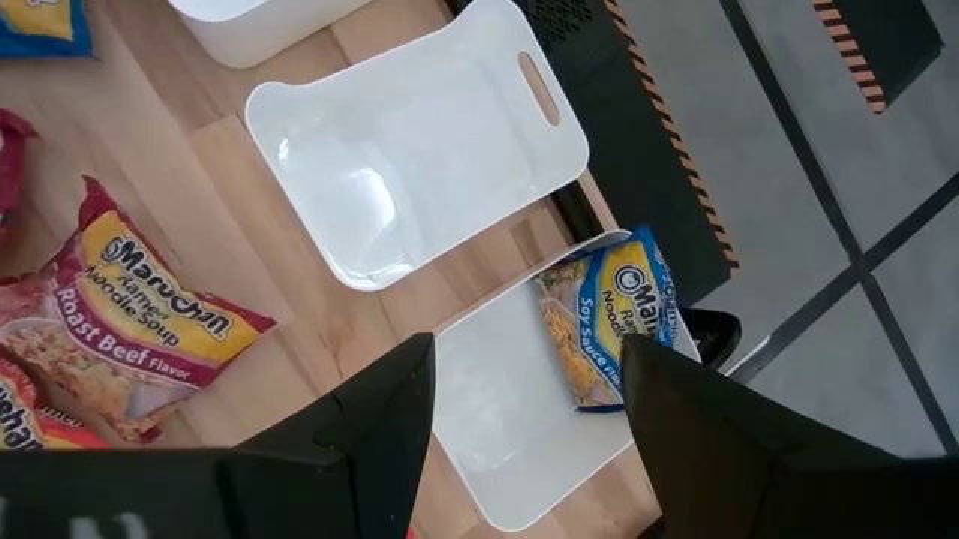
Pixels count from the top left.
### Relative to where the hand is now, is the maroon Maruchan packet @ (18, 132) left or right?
Left, no doubt.

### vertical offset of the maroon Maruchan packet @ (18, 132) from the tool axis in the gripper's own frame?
Moving 3.3 centimetres up aligns it.

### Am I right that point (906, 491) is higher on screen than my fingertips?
No.

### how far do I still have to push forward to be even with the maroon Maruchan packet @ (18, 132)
Close to 20.5 centimetres.

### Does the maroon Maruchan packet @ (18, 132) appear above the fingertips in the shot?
Yes.

